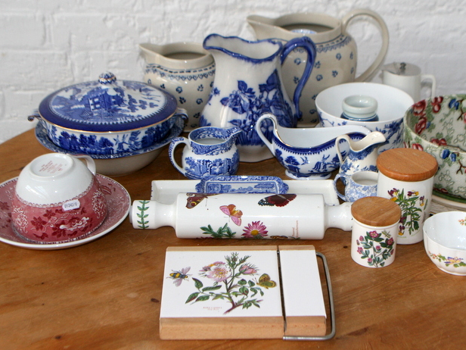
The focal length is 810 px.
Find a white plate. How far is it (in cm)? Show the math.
Position in the image: (294, 187)
Endpoints: (152, 190), (333, 190)
Apparent span = 333 - 152 = 181 px
Physical span ≈ 32.3 cm
Depth = focal length · physical span / apparent span = 810 · 32.3 / 181 = 144.5 cm
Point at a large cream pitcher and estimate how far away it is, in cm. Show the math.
Position in the image: (327, 53)
Endpoints: (257, 38), (380, 64)
Apparent span = √((380 - 257)² + (64 - 38)²) = 126 px
Physical span ≈ 25.0 cm
Depth = focal length · physical span / apparent span = 810 · 25.0 / 126 = 160.7 cm
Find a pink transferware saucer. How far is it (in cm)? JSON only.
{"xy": [2, 215], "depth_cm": 132.9}
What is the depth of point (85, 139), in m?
1.399
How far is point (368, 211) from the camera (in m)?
1.247
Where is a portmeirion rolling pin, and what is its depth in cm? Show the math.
Position in the image: (243, 216)
Endpoints: (131, 214), (352, 217)
Apparent span = √((352 - 131)² + (217 - 214)²) = 221 px
Physical span ≈ 35.7 cm
Depth = focal length · physical span / apparent span = 810 · 35.7 / 221 = 130.8 cm
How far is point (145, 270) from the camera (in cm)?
126.5
